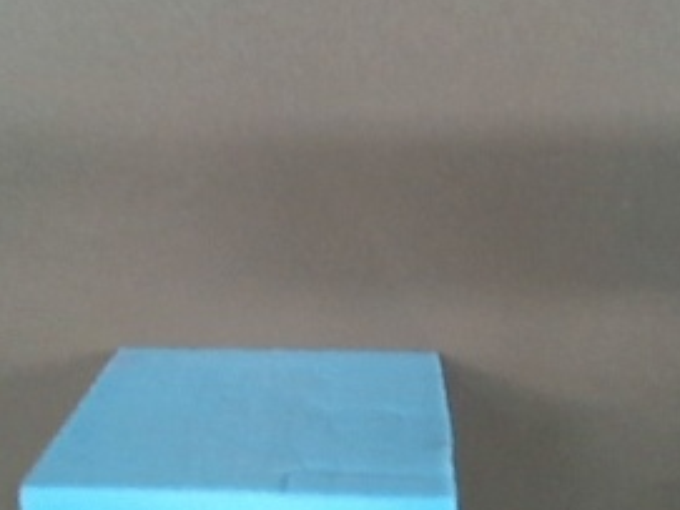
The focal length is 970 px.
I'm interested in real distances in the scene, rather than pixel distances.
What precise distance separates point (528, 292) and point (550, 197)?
0.018 metres

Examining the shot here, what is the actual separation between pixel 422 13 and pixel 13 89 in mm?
74

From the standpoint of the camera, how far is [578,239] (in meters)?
0.178

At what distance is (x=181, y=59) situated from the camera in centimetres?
17.1

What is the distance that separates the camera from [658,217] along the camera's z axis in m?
0.176

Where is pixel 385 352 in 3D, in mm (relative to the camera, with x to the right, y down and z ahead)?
(8, 18, 183)

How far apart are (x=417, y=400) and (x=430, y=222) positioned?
1.34 inches

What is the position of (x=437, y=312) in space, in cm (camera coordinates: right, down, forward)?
(1.8, 1.1, 18.1)

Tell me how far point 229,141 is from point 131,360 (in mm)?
44

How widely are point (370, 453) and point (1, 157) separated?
0.088m

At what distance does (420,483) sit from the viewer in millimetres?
133

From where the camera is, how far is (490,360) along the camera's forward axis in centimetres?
18.4

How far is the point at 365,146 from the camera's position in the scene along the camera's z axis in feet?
0.571

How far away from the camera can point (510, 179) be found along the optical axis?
0.574 ft

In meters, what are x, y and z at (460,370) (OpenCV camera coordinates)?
(0.023, 0.022, 0.184)

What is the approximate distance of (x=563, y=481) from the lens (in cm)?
18.9

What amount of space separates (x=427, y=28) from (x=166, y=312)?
71mm

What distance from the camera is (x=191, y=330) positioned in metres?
0.183
